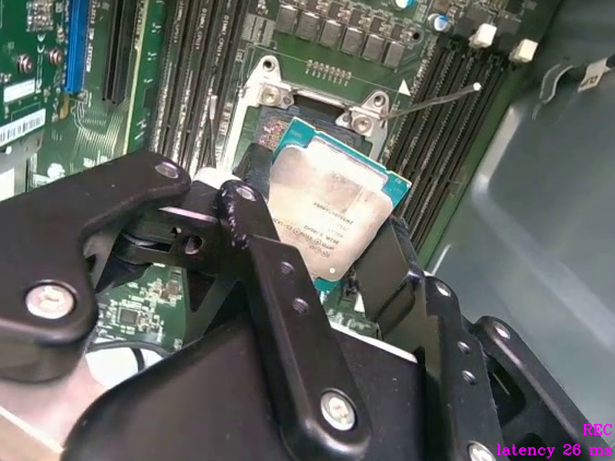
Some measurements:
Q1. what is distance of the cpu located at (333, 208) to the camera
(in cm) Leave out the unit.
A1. 14.3

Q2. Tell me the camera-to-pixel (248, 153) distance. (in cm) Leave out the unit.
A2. 13.9

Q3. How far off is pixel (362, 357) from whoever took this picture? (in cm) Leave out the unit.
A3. 8.5

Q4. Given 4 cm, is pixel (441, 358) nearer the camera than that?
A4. no

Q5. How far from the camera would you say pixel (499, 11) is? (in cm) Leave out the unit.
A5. 19.8

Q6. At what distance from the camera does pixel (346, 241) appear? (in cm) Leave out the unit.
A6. 14.9

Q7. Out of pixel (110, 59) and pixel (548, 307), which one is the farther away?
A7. pixel (110, 59)

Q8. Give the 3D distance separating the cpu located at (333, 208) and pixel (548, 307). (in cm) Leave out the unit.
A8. 9.2

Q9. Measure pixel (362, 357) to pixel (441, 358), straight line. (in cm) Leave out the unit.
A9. 1.7

